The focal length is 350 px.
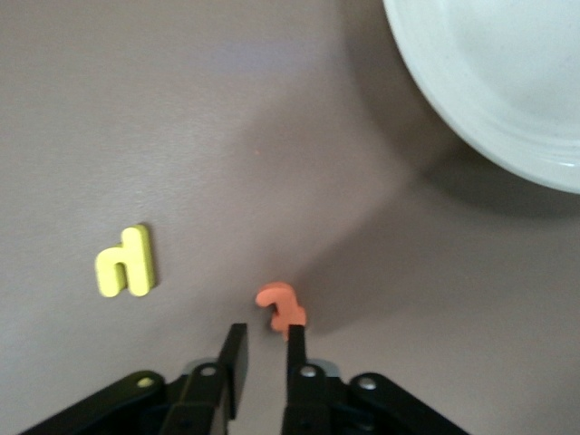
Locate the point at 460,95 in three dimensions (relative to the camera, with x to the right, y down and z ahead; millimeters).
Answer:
(68, -50, 141)

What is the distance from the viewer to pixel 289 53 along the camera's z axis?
0.150 metres

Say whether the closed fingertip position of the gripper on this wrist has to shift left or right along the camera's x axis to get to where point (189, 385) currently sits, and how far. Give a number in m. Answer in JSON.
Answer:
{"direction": "left", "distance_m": 0.022}

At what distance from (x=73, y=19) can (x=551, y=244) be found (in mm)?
239

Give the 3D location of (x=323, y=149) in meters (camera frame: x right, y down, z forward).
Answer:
(0.014, -0.031, 0.158)

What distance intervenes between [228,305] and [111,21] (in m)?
0.138

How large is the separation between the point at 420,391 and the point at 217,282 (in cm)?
12.0

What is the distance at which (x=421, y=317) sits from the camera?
0.572ft

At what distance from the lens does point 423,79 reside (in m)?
0.125

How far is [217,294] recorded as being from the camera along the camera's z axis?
6.82 inches

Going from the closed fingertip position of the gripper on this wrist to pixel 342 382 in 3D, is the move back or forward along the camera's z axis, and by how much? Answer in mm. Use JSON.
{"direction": "back", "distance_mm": 44}

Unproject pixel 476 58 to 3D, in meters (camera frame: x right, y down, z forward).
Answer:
(0.076, -0.067, 0.144)

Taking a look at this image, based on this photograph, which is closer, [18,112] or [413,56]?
[413,56]

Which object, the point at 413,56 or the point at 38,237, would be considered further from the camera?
the point at 38,237

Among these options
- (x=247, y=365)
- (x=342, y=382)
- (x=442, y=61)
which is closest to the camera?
(x=342, y=382)

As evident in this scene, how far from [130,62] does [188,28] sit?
0.098 ft

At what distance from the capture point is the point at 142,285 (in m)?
0.165

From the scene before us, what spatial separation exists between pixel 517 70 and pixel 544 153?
3.7 cm

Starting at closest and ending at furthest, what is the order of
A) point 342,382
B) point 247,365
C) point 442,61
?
point 342,382 < point 442,61 < point 247,365

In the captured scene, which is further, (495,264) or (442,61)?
(495,264)

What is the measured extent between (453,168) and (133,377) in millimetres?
152

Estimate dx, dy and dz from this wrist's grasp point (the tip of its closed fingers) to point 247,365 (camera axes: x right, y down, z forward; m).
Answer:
(-0.010, 0.010, 0.002)

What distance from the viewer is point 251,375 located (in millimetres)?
182

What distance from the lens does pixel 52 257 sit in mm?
171

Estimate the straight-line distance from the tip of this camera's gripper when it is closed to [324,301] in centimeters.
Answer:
3.4

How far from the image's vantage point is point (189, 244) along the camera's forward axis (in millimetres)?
168

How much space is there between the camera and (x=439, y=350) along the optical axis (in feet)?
0.584
